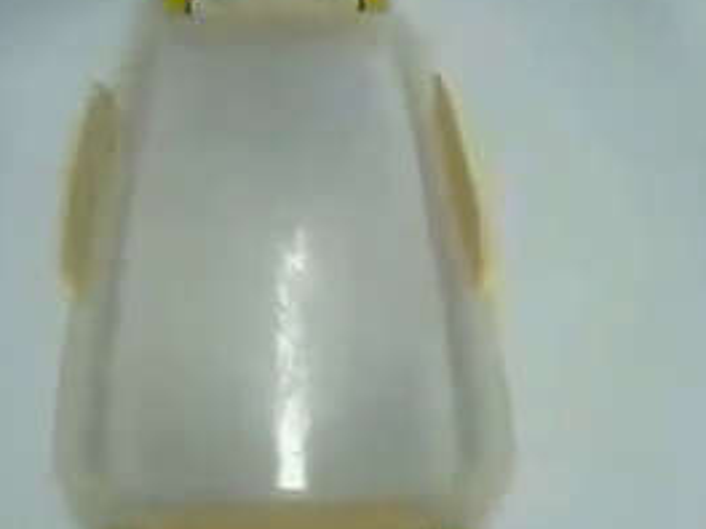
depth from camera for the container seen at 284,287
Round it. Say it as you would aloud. Fifteen centimetres.
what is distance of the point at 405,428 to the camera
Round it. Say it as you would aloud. Fourteen centimetres.
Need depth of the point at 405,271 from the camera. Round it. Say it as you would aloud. Sixteen centimetres.
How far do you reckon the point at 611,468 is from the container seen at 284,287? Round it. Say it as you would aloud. Ten centimetres.
